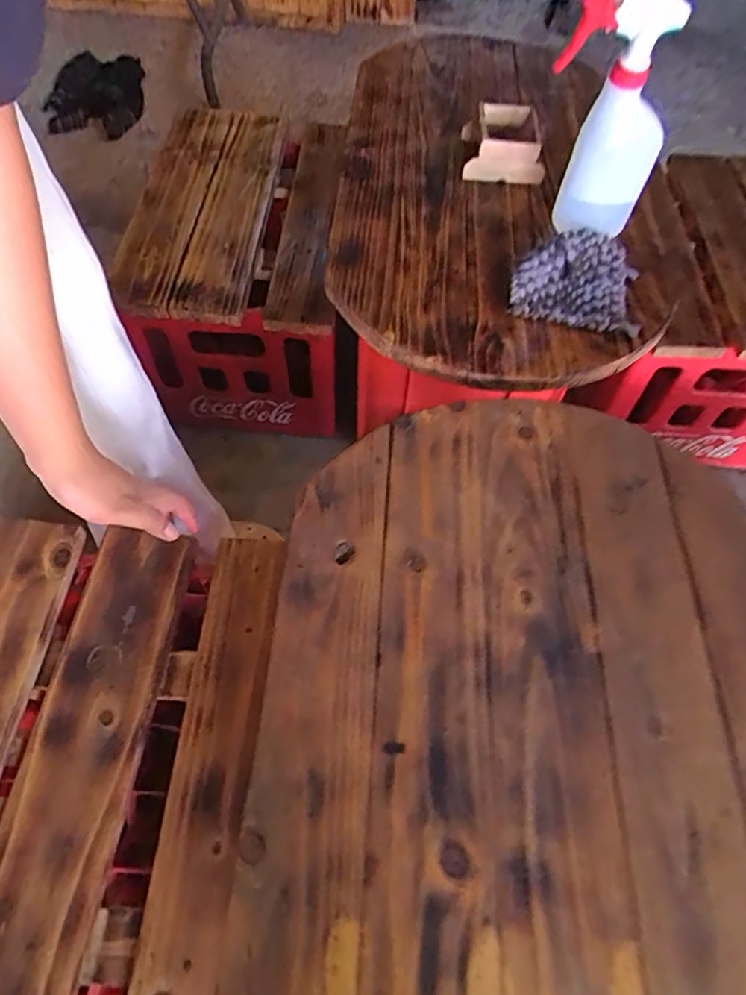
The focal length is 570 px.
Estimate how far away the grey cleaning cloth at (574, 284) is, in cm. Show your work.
Endpoints: (511, 276), (638, 276)
True span ≈ 13.3 cm
Span in pixels = 638 − 511 = 127 px
Depth = focal length × true span / span in pixels = 570 × 13.3 / 127 = 59.7 cm
